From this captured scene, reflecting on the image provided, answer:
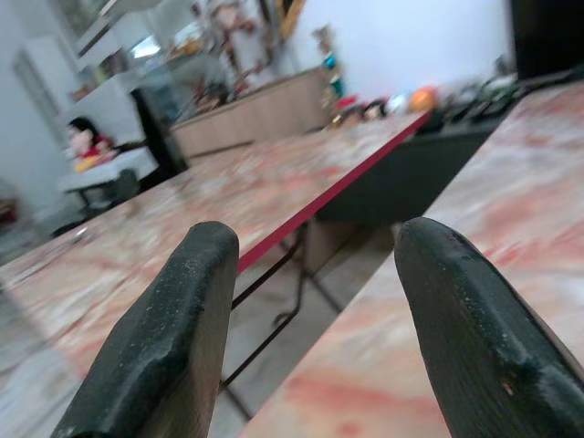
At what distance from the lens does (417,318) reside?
93 millimetres

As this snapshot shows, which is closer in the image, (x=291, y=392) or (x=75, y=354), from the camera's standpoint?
(x=291, y=392)

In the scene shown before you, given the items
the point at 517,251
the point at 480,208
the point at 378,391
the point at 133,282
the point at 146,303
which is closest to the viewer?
the point at 146,303

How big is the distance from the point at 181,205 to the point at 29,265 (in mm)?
338

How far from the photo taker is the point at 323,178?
0.68 m

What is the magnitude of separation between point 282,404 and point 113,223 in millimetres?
792

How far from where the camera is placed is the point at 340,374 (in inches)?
9.54

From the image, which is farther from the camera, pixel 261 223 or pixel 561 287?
pixel 261 223

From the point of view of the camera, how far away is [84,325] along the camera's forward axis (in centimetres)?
43.7

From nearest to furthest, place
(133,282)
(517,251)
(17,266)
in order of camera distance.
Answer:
(517,251), (133,282), (17,266)

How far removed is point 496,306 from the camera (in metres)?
0.06

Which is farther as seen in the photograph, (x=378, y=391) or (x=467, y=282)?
(x=378, y=391)

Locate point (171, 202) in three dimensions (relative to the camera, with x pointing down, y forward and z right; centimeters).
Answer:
(-4.8, 89.2, -29.3)

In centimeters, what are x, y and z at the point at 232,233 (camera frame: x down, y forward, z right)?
(0.3, 9.9, -1.6)

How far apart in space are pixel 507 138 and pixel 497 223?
27.9 centimetres

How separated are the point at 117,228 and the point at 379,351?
745 millimetres

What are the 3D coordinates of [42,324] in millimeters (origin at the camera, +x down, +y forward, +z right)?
(131, 477, -322)

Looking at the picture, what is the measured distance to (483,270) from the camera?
0.07m

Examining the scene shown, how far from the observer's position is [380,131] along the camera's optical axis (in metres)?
0.87

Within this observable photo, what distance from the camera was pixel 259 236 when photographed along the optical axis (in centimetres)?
51.8

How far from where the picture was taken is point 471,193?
420 millimetres

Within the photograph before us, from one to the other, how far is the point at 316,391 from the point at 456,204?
0.885ft

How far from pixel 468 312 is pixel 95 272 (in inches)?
25.18
